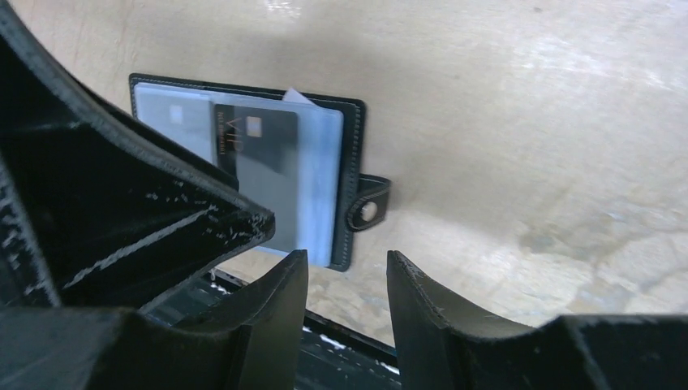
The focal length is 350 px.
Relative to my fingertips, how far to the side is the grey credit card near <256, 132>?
left: 5.1 cm
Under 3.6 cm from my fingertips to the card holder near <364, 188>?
no
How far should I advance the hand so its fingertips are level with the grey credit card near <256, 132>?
8.3 cm
